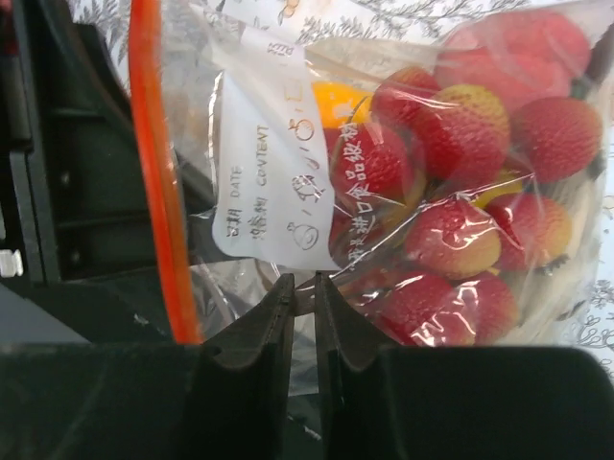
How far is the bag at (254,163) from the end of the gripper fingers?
53 mm.
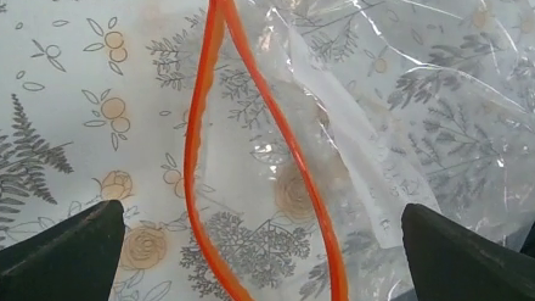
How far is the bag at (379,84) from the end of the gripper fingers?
198 mm.
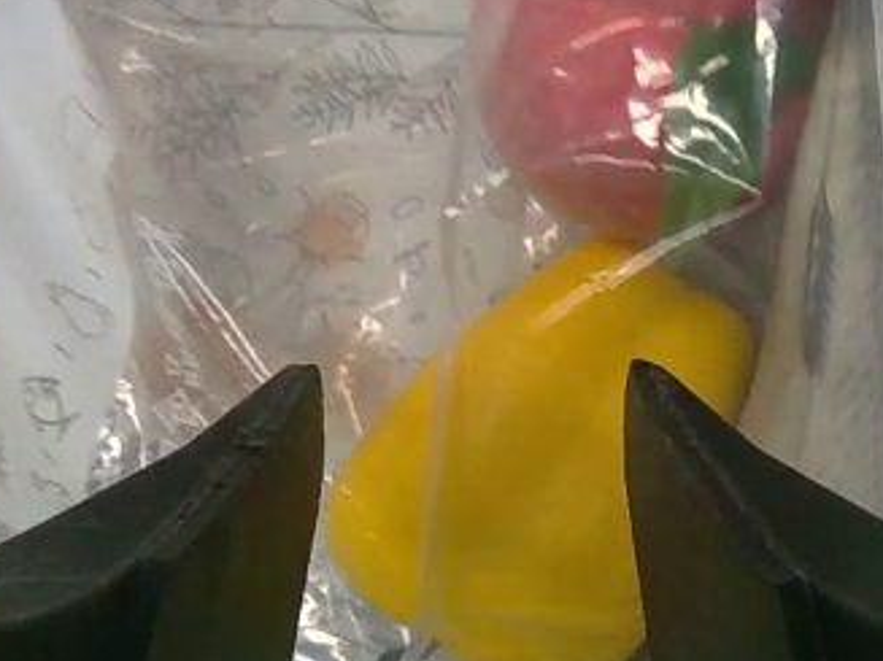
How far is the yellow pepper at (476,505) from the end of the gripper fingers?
44 mm.
